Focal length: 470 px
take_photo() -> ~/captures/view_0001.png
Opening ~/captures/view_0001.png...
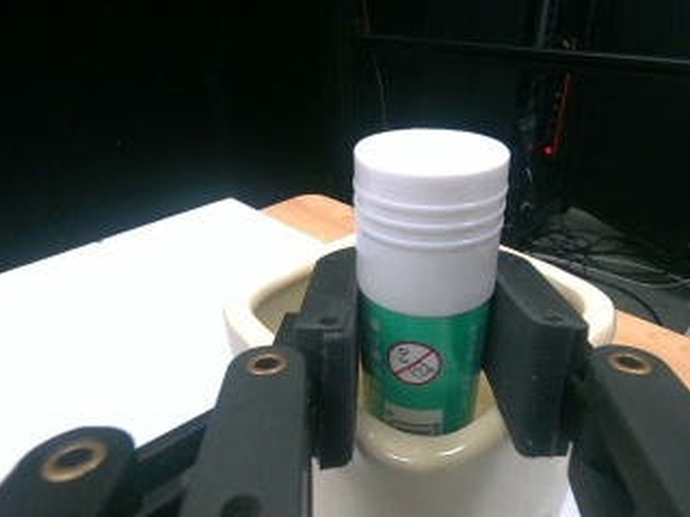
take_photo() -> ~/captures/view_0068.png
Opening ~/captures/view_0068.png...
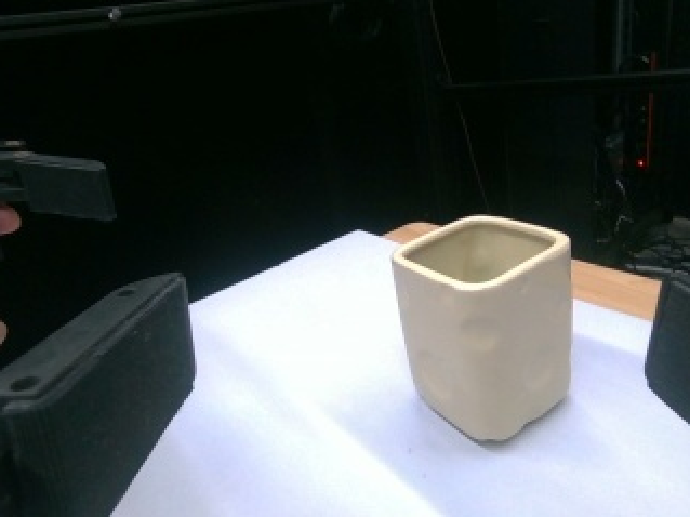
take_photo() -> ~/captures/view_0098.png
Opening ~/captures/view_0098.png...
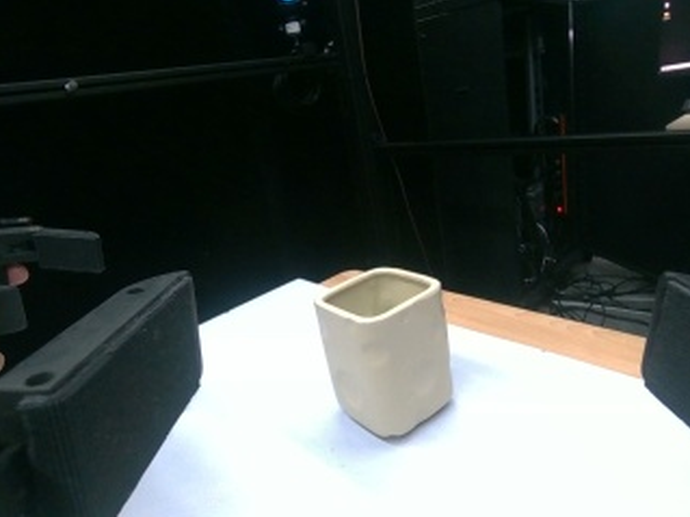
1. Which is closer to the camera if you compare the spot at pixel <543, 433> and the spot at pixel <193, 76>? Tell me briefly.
The spot at pixel <543, 433>.
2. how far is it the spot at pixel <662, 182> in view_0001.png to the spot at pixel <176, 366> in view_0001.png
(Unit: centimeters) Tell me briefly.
Around 161.6 centimeters, point to point.
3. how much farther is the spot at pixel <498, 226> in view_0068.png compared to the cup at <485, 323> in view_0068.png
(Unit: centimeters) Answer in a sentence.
It's 6.4 centimeters deeper.
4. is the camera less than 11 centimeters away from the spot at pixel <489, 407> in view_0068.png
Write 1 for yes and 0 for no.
0
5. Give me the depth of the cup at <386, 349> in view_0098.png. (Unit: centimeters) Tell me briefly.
Roughly 33.1 centimeters.
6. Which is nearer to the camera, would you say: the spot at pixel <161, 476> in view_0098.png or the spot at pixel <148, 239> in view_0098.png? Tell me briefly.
The spot at pixel <161, 476> in view_0098.png.
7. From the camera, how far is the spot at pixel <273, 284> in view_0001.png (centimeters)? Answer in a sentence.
The camera is 13.2 centimeters from the spot at pixel <273, 284> in view_0001.png.
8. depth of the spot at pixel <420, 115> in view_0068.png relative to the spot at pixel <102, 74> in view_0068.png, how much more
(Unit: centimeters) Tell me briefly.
by 38.5 centimeters
